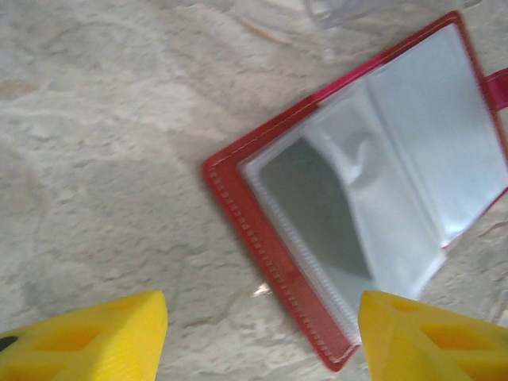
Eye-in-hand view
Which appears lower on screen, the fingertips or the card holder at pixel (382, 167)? The fingertips.
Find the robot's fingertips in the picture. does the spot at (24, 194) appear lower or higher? Higher.
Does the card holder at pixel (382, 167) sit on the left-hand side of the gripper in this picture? no
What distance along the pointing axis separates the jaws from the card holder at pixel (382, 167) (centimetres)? Approximately 6.7 cm.
